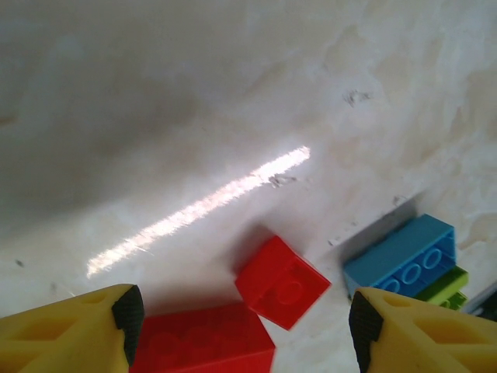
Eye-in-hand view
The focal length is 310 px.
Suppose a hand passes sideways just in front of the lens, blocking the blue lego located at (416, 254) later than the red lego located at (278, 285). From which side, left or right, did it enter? left
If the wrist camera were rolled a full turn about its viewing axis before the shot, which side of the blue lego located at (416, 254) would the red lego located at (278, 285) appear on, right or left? left
